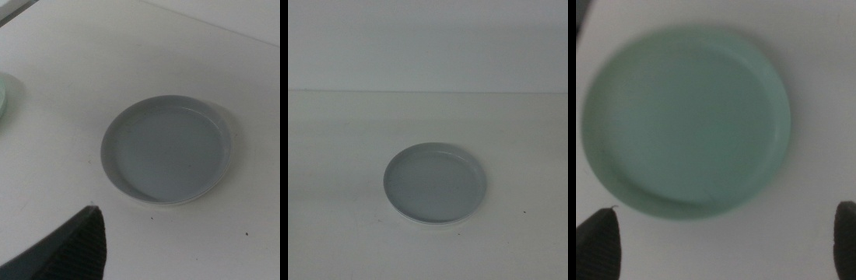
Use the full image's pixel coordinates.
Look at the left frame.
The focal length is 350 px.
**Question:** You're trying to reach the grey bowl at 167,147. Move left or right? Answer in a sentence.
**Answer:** From the hand's current position, the grey bowl at 167,147 is to the left.

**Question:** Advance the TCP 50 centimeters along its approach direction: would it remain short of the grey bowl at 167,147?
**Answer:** no

